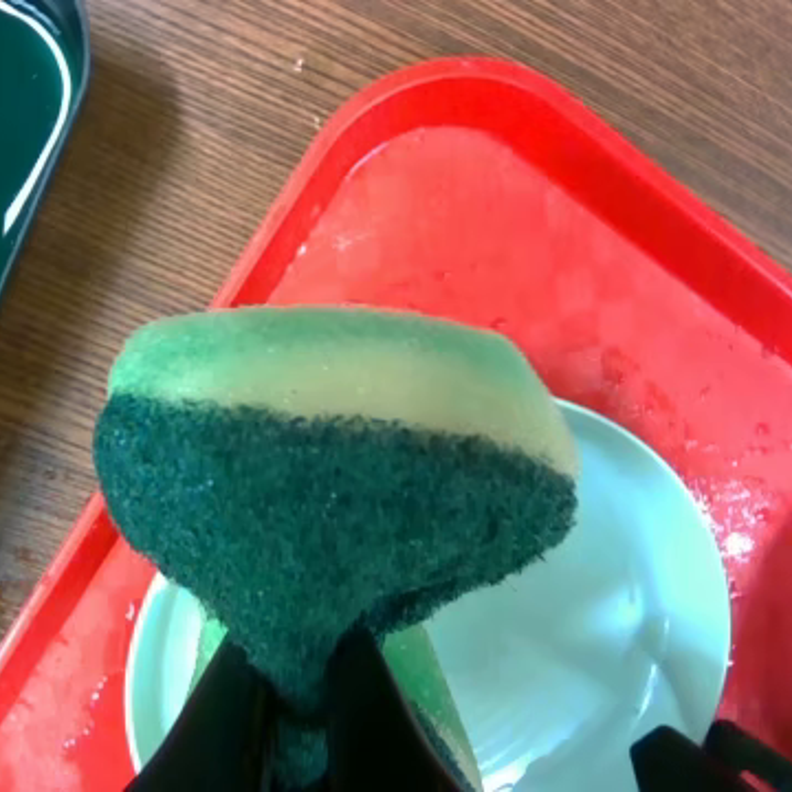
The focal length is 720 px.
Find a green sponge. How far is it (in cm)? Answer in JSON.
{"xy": [337, 447], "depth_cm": 6.9}
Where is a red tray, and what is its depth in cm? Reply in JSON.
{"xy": [474, 210], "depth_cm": 20.3}
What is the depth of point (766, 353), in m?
0.224
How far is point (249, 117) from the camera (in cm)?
19.2
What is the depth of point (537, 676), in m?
0.233
